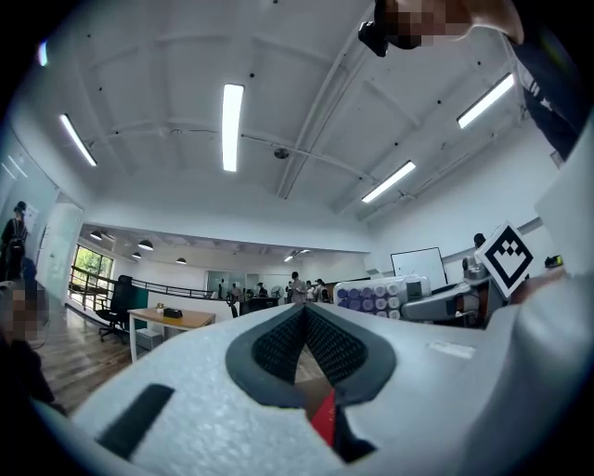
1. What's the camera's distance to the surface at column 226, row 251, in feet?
17.2
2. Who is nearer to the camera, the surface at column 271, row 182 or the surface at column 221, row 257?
surface at column 271, row 182
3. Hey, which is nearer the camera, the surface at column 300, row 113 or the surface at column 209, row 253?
surface at column 300, row 113
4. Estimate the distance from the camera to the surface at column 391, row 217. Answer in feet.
11.5
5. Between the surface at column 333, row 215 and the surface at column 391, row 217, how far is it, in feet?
5.4
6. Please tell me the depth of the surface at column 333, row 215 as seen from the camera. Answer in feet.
12.6
